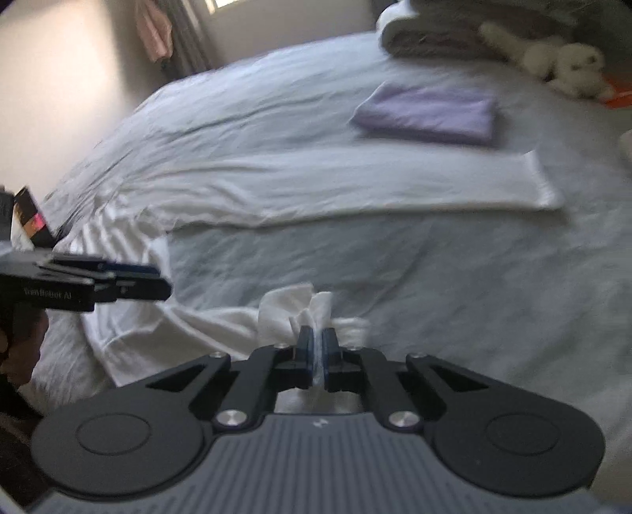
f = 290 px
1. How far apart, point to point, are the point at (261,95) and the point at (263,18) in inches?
Around 82.2 inches
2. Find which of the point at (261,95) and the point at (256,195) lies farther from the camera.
The point at (261,95)
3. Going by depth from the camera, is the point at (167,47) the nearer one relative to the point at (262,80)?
No
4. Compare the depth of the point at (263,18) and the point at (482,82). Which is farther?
The point at (263,18)
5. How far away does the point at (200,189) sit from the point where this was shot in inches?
Around 14.2 inches
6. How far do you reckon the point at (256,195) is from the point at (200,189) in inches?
Around 4.0 inches
